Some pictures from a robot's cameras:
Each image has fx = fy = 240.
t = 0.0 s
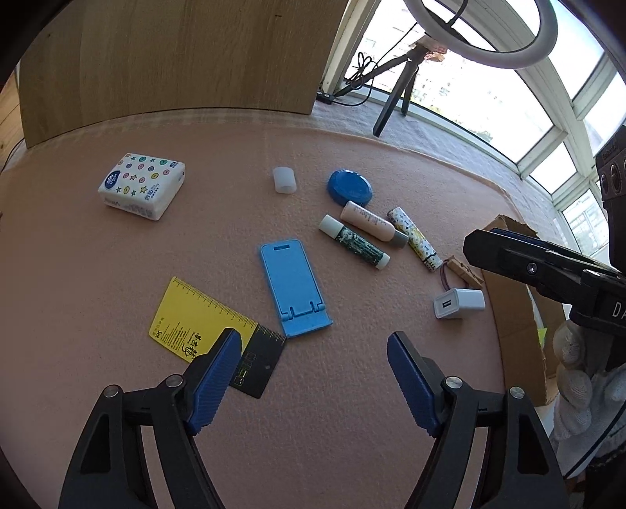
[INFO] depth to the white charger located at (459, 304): 0.193 metres
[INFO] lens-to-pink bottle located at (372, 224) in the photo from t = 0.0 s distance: 0.224 metres
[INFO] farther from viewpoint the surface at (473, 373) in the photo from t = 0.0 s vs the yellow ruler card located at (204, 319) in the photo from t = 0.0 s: The surface at (473, 373) in the photo from t = 0.0 s
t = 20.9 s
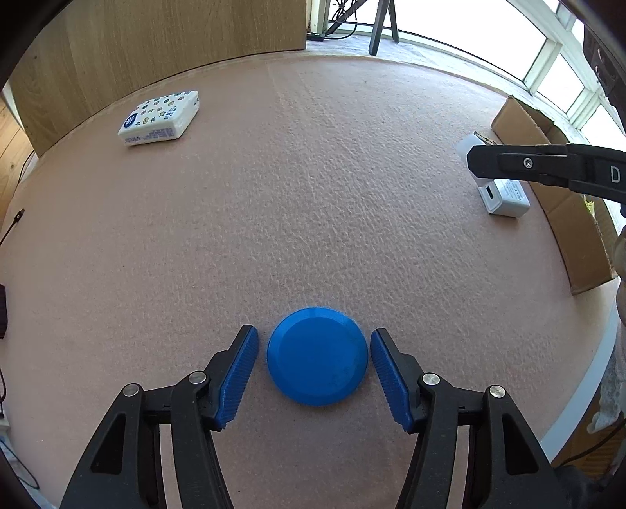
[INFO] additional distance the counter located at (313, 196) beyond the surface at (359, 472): 0.060 metres
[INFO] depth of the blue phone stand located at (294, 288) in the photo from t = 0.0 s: 0.184 metres
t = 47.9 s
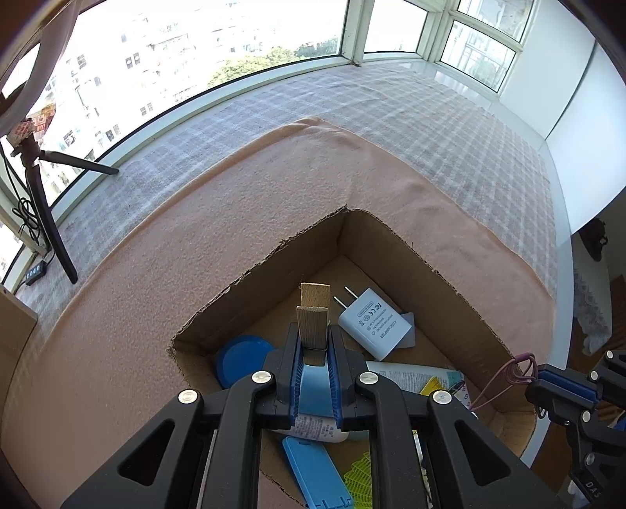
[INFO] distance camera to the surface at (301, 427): 0.141 metres
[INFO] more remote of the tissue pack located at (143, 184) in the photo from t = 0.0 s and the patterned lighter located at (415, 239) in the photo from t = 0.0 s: The patterned lighter
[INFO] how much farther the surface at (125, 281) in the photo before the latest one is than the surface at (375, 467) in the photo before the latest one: 0.028 metres
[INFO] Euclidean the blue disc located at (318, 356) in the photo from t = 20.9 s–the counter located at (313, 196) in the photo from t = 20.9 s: 0.103 metres
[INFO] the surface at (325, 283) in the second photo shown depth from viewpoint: 0.138 metres
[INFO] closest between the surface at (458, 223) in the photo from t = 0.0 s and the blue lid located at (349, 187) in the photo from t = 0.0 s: The blue lid located at (349, 187) in the photo from t = 0.0 s
